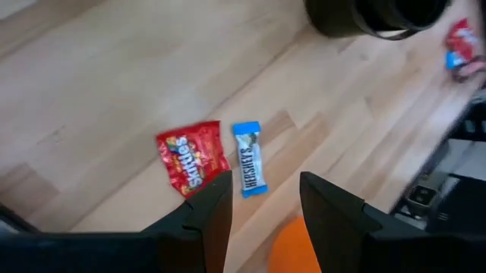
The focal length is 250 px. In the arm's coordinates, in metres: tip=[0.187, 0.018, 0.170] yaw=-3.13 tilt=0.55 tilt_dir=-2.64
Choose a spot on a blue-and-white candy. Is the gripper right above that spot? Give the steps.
Blue-and-white candy: pixel (250, 168)
Going straight down, the gripper lands at: (177, 143)
Offset right in the picture ≈ 0.087 m
Offset up in the picture ≈ -0.036 m
Picture right, in the arm's axes = (cos(yaw), sin(yaw)) = (cos(-3.13), sin(-3.13)) = (-1.000, -0.012)
Picture up, in the arm's axes = (-sin(yaw), cos(yaw)) = (0.012, -1.000)
Move = offset right · picture right + offset up · picture up = 0.087 · (-1.000, -0.012) + (-0.036) · (0.012, -1.000) = (-0.087, 0.035) m
Goal = tip + move = (0.187, 0.018) + (-0.087, 0.035) = (0.100, 0.053) m
Distance to move = √((-0.087)² + 0.035²) = 0.094 m
Lined up (within 0.02 m)? 0.094 ≥ 0.02, so no
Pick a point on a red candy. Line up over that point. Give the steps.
Red candy: pixel (191, 156)
Going straight down, the gripper lands at: (177, 143)
Offset right in the picture ≈ 0.014 m
Offset up in the picture ≈ -0.015 m
Picture right, in the arm's axes = (cos(yaw), sin(yaw)) = (cos(-3.13), sin(-3.13)) = (-1.000, -0.012)
Picture up, in the arm's axes = (-sin(yaw), cos(yaw)) = (0.012, -1.000)
Move = offset right · picture right + offset up · picture up = 0.014 · (-1.000, -0.012) + (-0.015) · (0.012, -1.000) = (-0.014, 0.015) m
Goal = tip + move = (0.187, 0.018) + (-0.014, 0.015) = (0.173, 0.033) m
Distance to move = √((-0.014)² + 0.015²) = 0.021 m
Lined up to begin with (within 0.02 m)? 0.021 ≥ 0.02, so no
